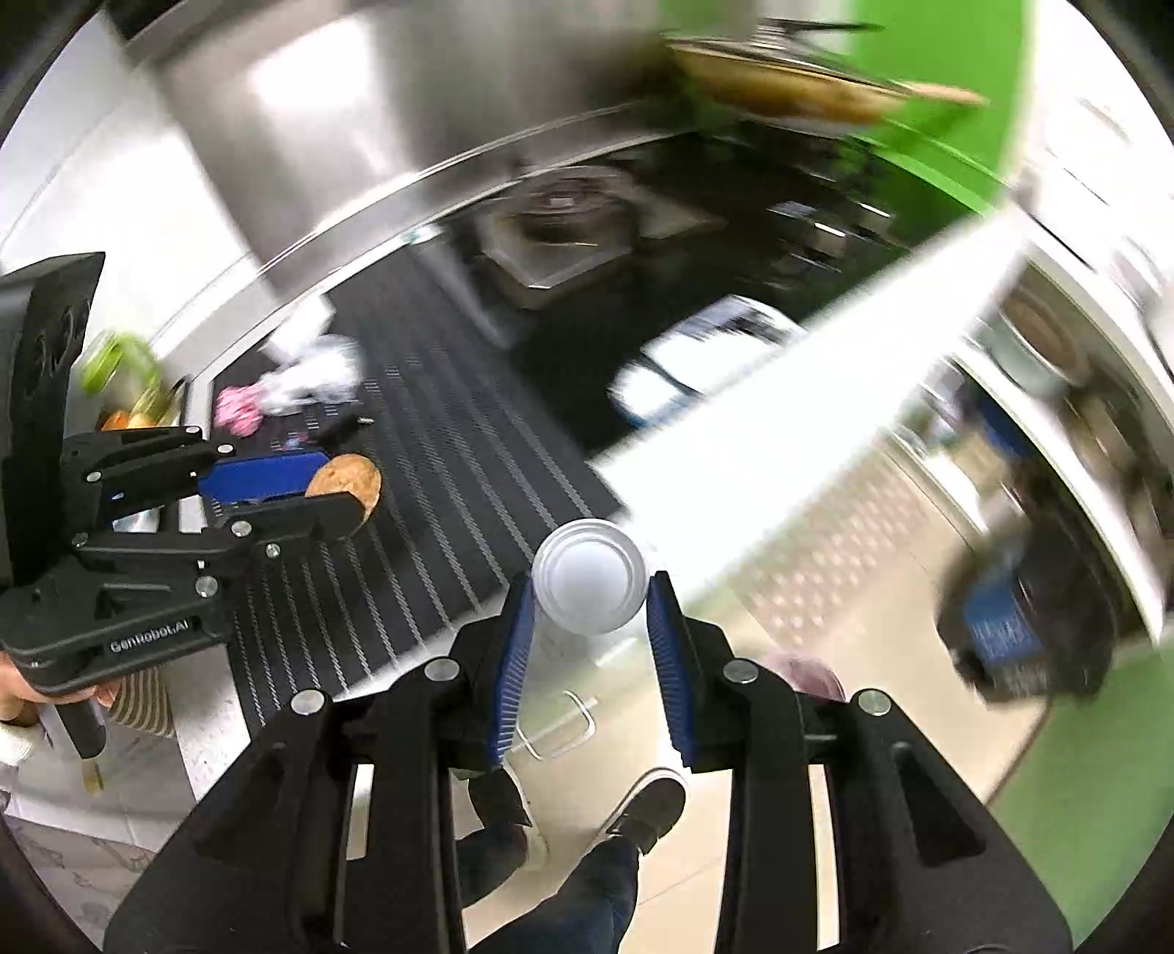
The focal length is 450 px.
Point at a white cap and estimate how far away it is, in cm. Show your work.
Position in the image: (588, 571)
Opposite edges: (548, 536), (630, 618)
Apparent size = √((630 - 548)² + (618 - 536)²) = 116 px
Physical size ≈ 3.3 cm
Distance = focal length · physical size / apparent size = 450 · 3.3 / 116 = 12.8 cm
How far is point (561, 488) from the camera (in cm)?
26.8
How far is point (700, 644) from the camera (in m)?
0.086
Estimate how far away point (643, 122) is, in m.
0.521
